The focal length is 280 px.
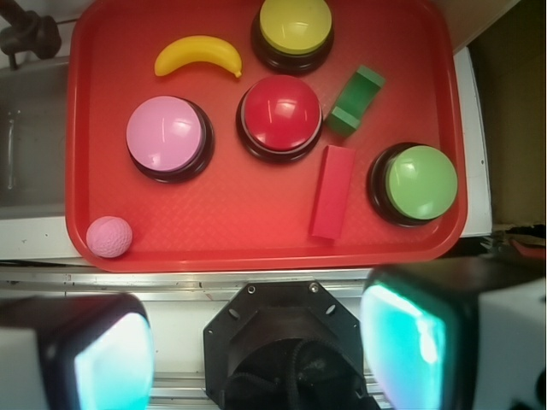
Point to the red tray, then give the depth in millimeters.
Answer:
(249, 243), 298 millimeters

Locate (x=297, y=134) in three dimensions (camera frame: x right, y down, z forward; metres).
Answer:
(0.037, -0.072, 0.272)

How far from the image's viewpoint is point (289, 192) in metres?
0.299

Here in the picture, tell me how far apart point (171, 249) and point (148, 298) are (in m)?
0.055

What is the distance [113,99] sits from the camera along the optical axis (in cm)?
30.7

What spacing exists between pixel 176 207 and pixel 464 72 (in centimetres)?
37.8

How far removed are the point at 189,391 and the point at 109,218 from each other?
0.633 feet

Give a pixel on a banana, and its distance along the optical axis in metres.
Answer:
(198,55), 0.291 metres

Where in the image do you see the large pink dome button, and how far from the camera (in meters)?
[167, 136], 0.264 meters

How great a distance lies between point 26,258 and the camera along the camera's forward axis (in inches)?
11.78

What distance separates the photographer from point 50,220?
0.303 meters

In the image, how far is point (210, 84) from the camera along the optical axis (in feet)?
1.001

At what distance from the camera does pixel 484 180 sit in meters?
0.316

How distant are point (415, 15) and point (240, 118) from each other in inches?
9.94

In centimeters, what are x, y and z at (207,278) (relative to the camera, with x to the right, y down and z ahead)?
(-5.4, 7.2, 29.0)

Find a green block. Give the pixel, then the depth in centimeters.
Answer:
(355, 102), 29.8 centimeters

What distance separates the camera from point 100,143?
30.4cm

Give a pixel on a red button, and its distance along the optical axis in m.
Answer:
(281, 116), 0.269 m

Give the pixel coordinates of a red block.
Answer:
(332, 190)

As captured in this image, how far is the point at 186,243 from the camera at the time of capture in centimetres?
29.8
